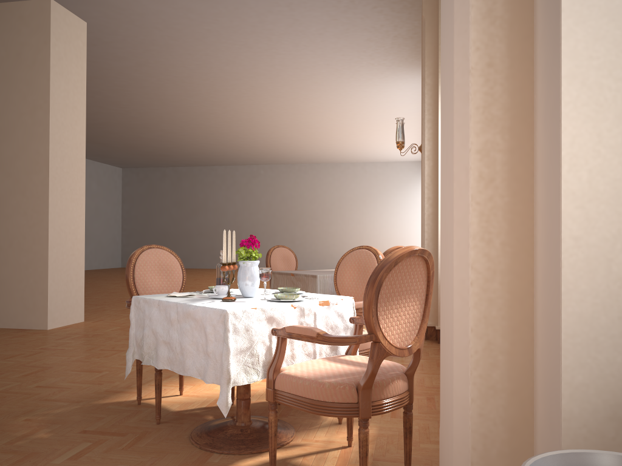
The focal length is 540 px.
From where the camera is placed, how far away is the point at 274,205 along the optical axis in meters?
20.5

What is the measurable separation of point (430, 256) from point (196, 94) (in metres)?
9.89

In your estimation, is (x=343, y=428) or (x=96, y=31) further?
(x=96, y=31)

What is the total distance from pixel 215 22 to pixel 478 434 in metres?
7.41

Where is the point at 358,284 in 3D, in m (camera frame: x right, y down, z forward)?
(0.29, 0.27, 3.26)

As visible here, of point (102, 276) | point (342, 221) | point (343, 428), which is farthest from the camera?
point (342, 221)

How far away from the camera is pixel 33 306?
5.87m

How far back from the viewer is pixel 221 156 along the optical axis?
18.6m

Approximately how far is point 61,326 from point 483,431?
5956 mm

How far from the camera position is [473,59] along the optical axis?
3.47ft

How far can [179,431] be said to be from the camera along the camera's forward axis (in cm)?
268

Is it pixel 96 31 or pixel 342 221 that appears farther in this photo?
pixel 342 221

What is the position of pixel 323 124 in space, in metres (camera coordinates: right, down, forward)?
(0.31, -2.92, 13.62)

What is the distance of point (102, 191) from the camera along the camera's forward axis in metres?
20.3

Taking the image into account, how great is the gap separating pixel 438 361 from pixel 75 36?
5.44 m

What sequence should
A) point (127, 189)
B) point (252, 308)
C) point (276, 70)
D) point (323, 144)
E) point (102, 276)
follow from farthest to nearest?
point (127, 189) → point (323, 144) → point (102, 276) → point (276, 70) → point (252, 308)

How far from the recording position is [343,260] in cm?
338

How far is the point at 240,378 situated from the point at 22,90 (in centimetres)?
525

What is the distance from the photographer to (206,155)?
18.5 metres

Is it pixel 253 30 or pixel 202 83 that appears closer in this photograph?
pixel 253 30

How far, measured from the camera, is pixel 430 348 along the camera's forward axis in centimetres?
487

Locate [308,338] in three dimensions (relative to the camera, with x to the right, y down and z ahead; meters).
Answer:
(-0.01, 0.37, 2.00)

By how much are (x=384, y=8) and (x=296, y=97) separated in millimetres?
4439
